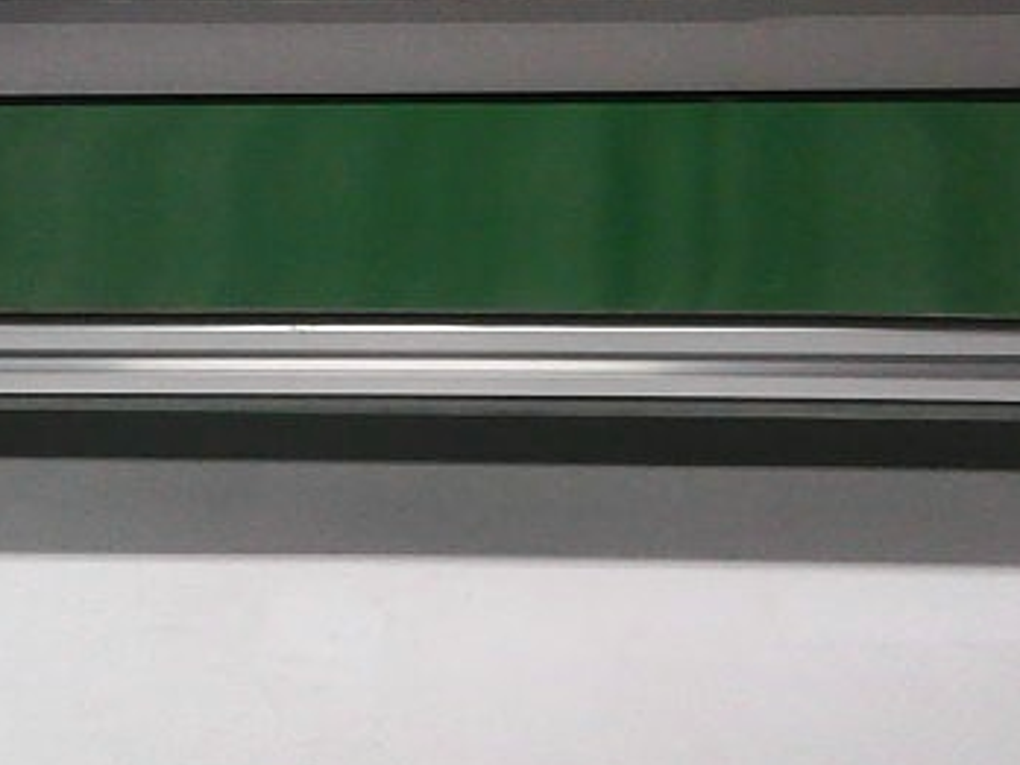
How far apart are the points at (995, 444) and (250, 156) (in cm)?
24.1
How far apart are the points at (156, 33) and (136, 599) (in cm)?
38.4
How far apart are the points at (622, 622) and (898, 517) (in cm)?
8.8
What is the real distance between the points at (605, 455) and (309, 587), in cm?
9.7
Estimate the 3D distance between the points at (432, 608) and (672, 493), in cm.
7.9
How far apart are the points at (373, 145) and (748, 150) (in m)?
0.119
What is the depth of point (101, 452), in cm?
42.7
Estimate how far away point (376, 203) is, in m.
0.420
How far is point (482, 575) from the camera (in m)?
0.372
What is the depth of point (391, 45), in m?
0.692
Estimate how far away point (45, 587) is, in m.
0.371
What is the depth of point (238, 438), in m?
0.430
